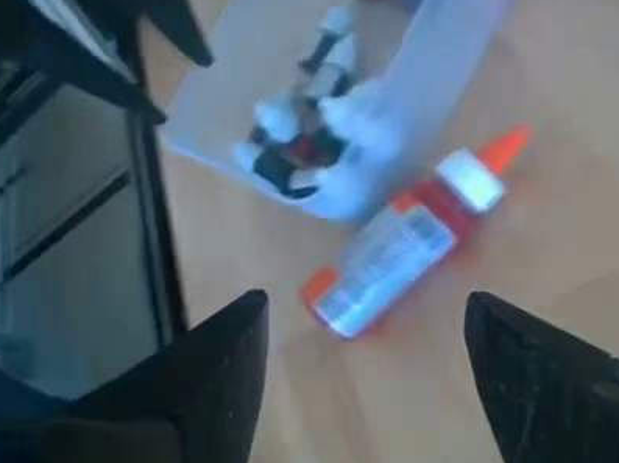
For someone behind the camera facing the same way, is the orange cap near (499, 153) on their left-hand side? No
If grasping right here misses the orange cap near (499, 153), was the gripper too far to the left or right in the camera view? Left
